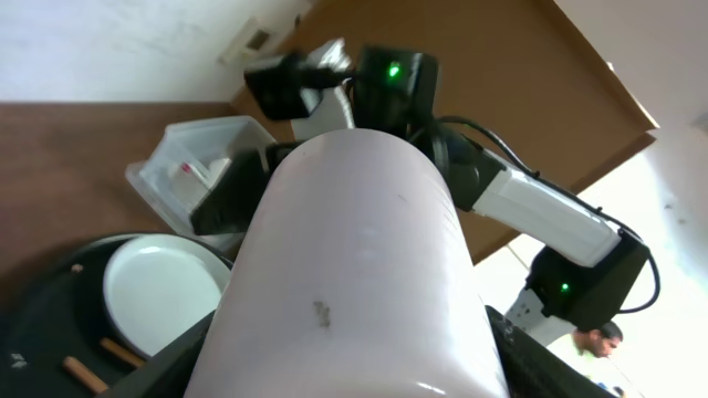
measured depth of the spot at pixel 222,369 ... 62 mm
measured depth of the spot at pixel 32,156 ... 442 mm
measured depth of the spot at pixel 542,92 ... 918 mm
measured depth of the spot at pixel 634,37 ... 2251 mm
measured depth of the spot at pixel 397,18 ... 905 mm
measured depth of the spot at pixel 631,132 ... 931 mm
